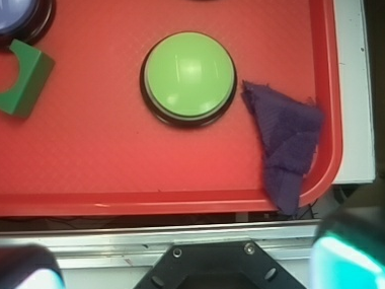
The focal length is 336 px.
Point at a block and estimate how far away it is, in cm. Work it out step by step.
Pixel: (19, 79)
Opposite edges: (5, 111), (36, 47)
Apparent size = √((36 - 5)² + (111 - 47)²) = 71 px
Actual size ≈ 5.9 cm
Depth = focal length · actual size / apparent size = 336 · 5.9 / 71 = 27.9 cm
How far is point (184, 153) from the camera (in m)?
0.299
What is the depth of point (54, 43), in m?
0.304
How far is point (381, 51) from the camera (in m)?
0.315
